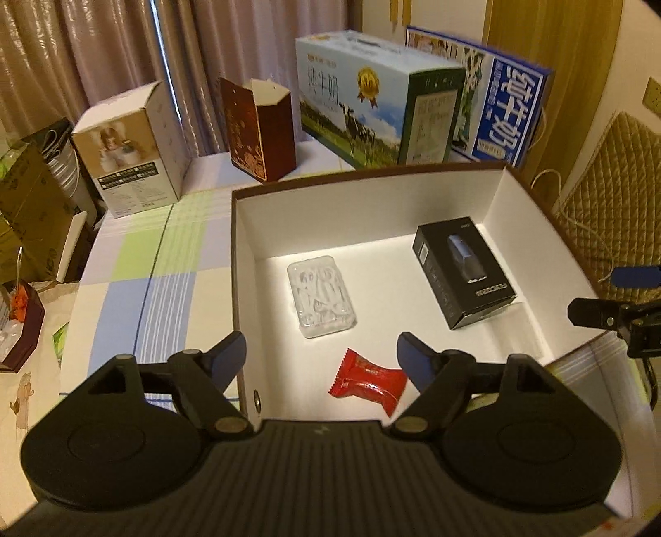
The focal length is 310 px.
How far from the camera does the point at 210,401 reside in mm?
69

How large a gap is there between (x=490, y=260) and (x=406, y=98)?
218 mm

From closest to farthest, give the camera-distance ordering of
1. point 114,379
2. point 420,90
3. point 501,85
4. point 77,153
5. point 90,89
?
point 114,379, point 420,90, point 501,85, point 90,89, point 77,153

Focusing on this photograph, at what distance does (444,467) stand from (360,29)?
1404 millimetres

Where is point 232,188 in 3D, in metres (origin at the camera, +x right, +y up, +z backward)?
(-0.148, 0.123, -0.482)

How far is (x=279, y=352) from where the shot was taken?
1.028 feet

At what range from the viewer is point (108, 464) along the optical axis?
0.039 metres

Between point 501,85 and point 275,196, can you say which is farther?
point 501,85

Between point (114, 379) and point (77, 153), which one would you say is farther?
point (77, 153)

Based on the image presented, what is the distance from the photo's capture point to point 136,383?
0.071m

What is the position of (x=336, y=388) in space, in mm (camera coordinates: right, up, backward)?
(12, -119, -277)

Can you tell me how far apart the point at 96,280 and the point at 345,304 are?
365mm

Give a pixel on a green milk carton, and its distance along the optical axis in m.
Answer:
[372, 99], 0.376 m

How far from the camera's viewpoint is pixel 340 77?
404 mm

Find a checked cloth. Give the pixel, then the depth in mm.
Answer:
(157, 264), 388 mm

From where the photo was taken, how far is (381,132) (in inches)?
15.74

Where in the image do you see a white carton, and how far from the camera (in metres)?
(132, 153), 0.368 metres

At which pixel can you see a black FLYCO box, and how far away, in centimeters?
(463, 271), 31.7 centimeters

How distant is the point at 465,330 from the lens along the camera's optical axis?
320mm

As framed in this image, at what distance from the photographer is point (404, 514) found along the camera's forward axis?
0.036 metres

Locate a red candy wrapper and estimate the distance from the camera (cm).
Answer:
(366,382), 27.3 cm

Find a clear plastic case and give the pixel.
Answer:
[321, 301]

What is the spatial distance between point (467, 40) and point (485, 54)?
0.166 ft
